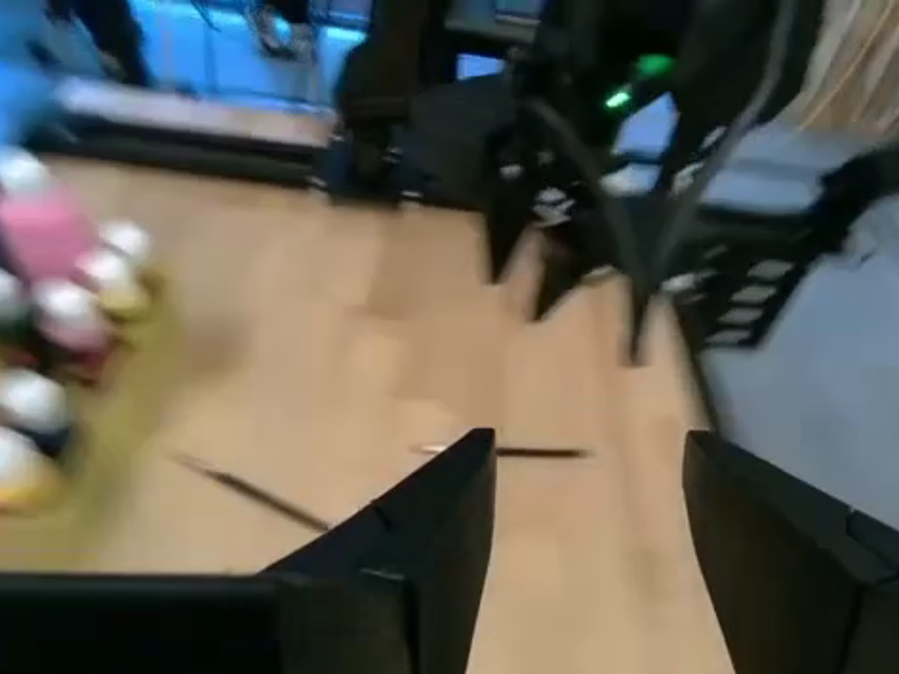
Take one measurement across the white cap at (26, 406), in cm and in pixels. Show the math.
True span ≈ 3.1 cm
Opposite edges: (17, 425), (42, 375)
Apparent span = sqrt((42 - 17)^2 + (425 - 375)^2) = 56 px
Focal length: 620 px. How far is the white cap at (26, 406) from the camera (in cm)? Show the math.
Depth = focal length * true span / apparent span = 620 * 3.1 / 56 = 34.3 cm
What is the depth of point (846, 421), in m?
1.895
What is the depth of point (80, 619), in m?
0.035
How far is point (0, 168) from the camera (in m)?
0.412
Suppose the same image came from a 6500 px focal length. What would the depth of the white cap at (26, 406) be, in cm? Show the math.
Depth = focal length * true span / apparent span = 6500 * 3.1 / 56 = 359.8 cm
